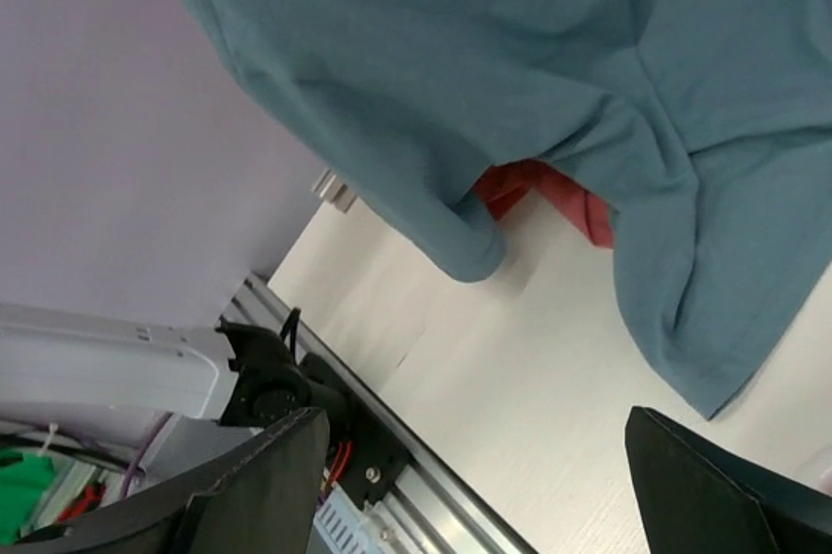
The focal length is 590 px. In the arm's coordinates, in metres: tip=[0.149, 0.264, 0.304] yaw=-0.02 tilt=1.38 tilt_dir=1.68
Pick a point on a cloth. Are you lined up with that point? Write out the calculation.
Cloth: pixel (735, 109)
Spot straight below the gripper: (736, 551)
Offset right in the picture ≈ 0.067 m
Offset up in the picture ≈ 0.318 m
Picture right, in the arm's axes = (cos(yaw), sin(yaw)) = (cos(-0.02), sin(-0.02)) = (1.000, -0.020)
Picture up, in the arm's axes = (-sin(yaw), cos(yaw)) = (0.020, 1.000)
Move = offset right * picture right + offset up * picture up = 0.067 * (1.000, -0.020) + 0.318 * (0.020, 1.000) = (0.073, 0.317) m
Target = tip + move = (0.149, 0.264) + (0.073, 0.317) = (0.222, 0.581) m
Distance to move = sqrt(0.073^2 + 0.317^2) = 0.325 m
Lined up (within 0.02 m)? 0.325 >= 0.02, so no
